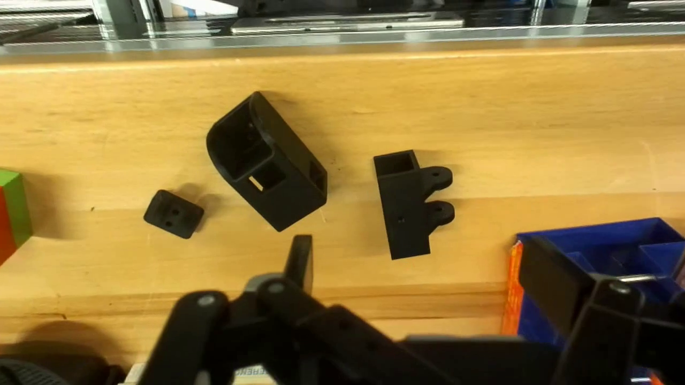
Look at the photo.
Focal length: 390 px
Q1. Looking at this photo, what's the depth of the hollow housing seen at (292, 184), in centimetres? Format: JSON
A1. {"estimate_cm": 26.2}

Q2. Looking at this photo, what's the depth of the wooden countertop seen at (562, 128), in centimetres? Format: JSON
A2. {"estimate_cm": 29.6}

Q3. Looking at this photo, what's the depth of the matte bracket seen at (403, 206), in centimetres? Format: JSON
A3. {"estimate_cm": 29.2}

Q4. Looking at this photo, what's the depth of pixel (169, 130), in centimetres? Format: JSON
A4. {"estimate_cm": 28.7}

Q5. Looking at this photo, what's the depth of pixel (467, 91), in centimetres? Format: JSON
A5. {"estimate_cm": 27.8}

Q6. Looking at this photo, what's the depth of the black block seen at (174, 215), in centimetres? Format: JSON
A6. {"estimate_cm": 31.0}

